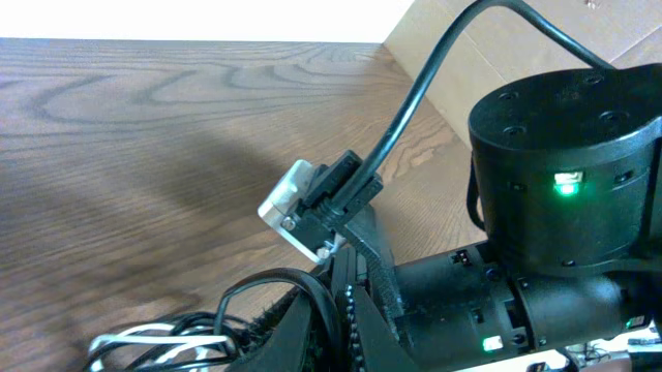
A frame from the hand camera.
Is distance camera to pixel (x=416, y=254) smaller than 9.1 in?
no
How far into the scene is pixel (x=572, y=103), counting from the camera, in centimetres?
11.3
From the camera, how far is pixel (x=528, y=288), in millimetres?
144
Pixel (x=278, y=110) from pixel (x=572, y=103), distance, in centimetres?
47.7
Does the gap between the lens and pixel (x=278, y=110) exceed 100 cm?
no
